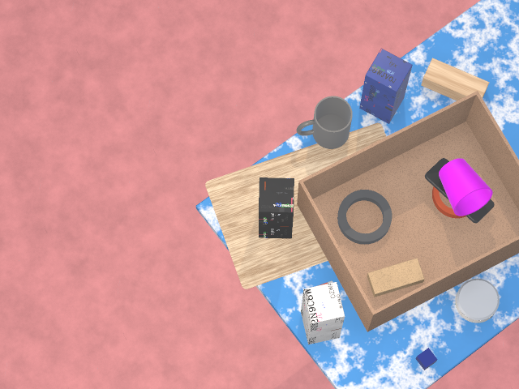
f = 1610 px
1. Let me know the depth of pixel (392, 193). Report lengths in metres.
3.29m.
2. Need the closer of pixel (144, 118) and the block at (452, 81) to the camera.
The block at (452, 81).
3. I want to know how far the box at (322, 313) is from the camera. Report lengths in metres.
3.01m.
4. Does pixel (510, 335) lie farther from the camera than pixel (422, 176)? Answer yes or no.
Yes.
5. depth of pixel (435, 70)
Report lengths in metres.
3.31m.
